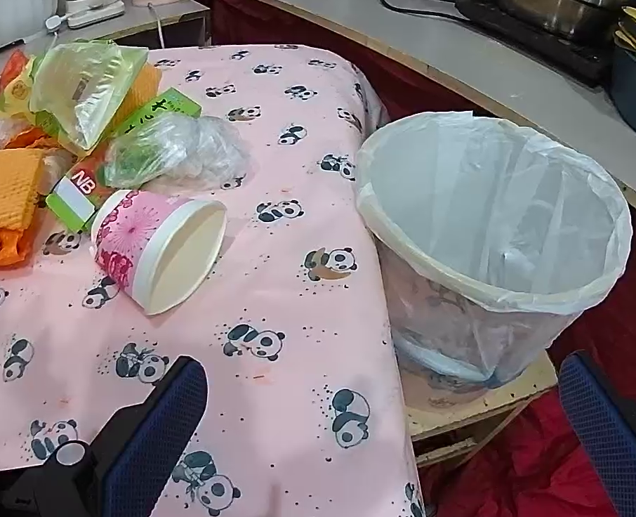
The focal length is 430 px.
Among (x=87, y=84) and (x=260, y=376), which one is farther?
(x=87, y=84)

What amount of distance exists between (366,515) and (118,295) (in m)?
0.209

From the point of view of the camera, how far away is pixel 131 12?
817 mm

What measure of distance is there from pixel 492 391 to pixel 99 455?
0.508m

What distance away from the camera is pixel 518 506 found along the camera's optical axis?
63.8cm

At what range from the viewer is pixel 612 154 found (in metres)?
0.388

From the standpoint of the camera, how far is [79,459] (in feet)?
0.231

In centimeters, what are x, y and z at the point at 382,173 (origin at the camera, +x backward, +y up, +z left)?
(-39.8, 7.9, -6.0)

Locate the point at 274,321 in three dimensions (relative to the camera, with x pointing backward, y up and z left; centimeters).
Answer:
(-26.7, -3.9, 2.8)

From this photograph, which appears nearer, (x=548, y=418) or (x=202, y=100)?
(x=202, y=100)

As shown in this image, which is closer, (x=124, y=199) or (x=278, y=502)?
(x=278, y=502)

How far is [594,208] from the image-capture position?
1.175ft

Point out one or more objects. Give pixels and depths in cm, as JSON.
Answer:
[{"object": "curved counter", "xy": [524, 68], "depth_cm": 52.8}, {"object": "white-lined bin", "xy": [495, 245], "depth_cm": 49.7}, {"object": "tipped pink paper cup", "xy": [159, 252], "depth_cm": 25.2}]

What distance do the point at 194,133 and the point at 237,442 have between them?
0.761 ft

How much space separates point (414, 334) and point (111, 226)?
24.9 centimetres

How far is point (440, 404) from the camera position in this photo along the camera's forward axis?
456 mm

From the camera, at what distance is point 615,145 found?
0.405 metres

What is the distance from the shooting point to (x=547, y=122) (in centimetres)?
41.6
